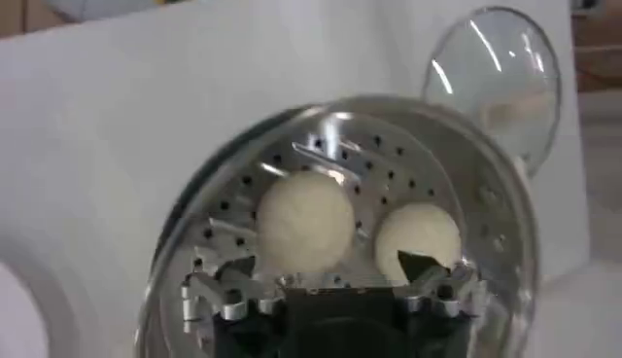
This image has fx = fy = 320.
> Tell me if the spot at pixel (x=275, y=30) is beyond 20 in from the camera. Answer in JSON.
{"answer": false}
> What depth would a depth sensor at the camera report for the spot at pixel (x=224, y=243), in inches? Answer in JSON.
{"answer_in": 9.4}
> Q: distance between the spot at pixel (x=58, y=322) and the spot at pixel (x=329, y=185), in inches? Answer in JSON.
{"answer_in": 13.2}
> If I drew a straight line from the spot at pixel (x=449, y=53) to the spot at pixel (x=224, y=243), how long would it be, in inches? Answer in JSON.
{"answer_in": 16.8}
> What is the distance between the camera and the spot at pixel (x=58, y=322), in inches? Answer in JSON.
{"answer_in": 13.1}
